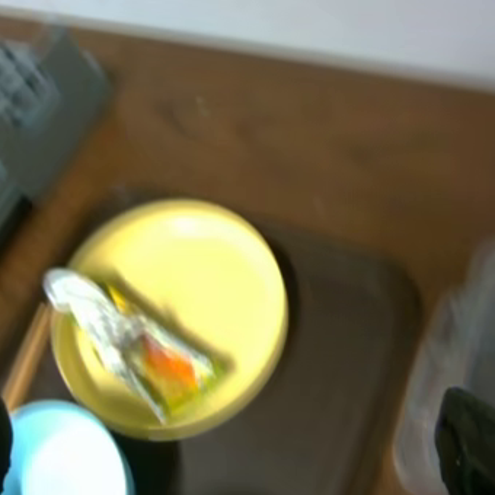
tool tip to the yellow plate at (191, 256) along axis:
292 mm.
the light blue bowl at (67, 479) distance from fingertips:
294 mm.
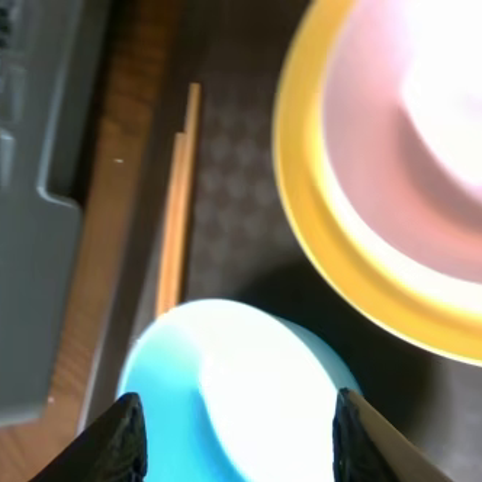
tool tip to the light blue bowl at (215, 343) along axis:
124 mm.
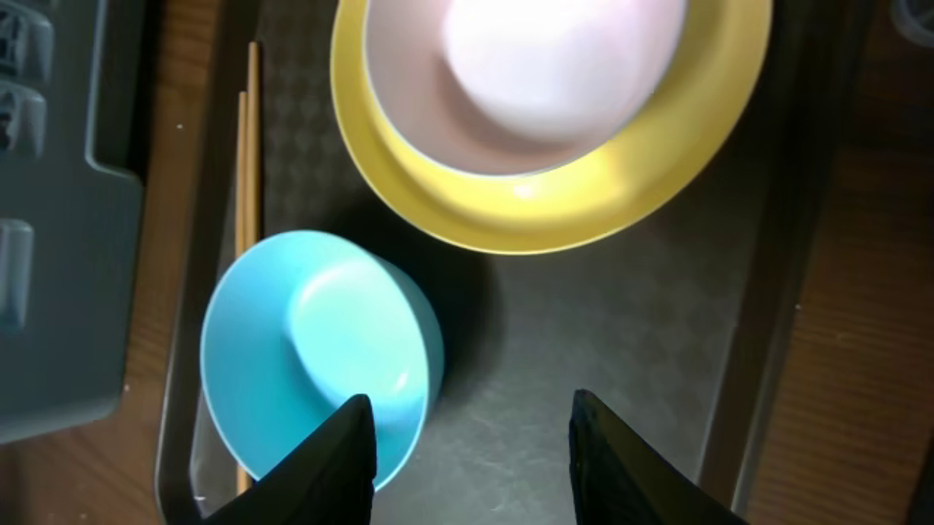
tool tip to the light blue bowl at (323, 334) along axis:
143 mm.
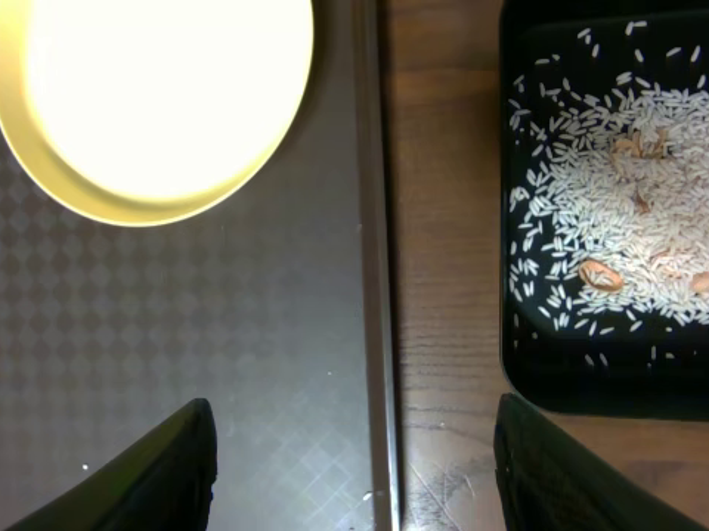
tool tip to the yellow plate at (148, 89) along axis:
207 mm.
